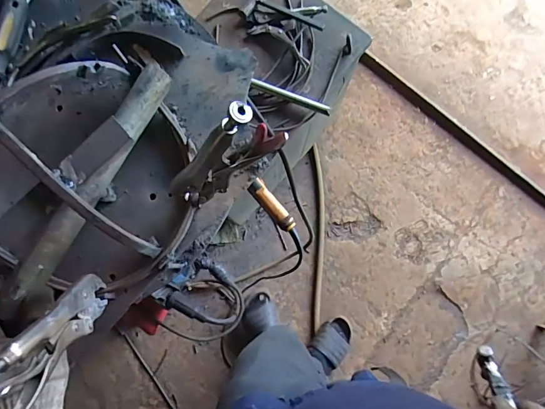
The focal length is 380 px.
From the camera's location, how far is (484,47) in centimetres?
139.1

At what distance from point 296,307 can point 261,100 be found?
0.684m

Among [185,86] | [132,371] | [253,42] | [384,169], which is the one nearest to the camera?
[185,86]

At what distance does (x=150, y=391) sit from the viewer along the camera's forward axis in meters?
1.167

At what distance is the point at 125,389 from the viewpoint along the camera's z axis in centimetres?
117.0

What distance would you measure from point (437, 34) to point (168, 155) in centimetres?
132.5

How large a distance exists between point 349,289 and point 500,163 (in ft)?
2.130

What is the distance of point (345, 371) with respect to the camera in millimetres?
1167

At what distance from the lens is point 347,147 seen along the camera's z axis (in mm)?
1299

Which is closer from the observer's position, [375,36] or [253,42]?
[253,42]

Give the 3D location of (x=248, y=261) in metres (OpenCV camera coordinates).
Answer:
(-0.079, 0.183, 1.240)

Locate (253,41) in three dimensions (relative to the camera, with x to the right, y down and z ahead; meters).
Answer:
(-0.041, -0.348, 0.818)

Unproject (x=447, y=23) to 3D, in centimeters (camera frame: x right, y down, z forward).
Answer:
(64.8, -67.0, 142.2)

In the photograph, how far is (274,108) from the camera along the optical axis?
806 millimetres

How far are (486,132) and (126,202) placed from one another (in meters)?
1.250

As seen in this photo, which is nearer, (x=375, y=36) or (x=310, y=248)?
(x=310, y=248)

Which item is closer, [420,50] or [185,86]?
[185,86]

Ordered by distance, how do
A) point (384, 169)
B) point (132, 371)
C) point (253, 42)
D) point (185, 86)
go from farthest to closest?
point (384, 169) → point (132, 371) → point (253, 42) → point (185, 86)

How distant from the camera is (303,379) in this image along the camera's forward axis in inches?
21.37

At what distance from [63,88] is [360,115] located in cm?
102.8

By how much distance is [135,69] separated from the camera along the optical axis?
422mm

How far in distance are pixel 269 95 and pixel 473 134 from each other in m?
0.844

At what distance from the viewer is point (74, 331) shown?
324mm
